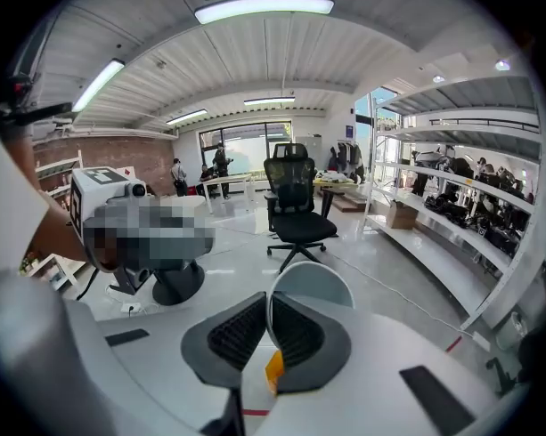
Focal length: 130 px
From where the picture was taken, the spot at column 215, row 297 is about 1.03 m away.
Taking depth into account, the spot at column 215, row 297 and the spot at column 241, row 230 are 1.25 m apart.
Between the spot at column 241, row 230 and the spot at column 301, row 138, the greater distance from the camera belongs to the spot at column 301, row 138.
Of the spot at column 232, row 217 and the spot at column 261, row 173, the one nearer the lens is the spot at column 232, row 217.
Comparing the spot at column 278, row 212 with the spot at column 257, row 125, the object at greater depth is the spot at column 257, row 125.
